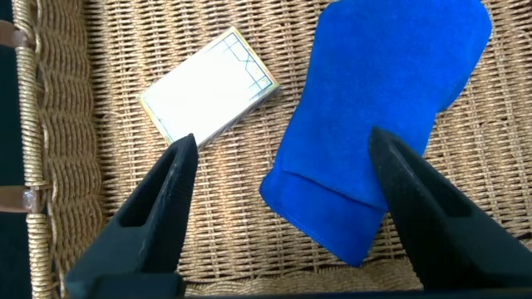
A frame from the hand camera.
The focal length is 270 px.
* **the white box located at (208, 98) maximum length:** 97 millimetres
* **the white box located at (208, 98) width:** 64 millimetres
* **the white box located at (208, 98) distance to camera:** 212 millimetres
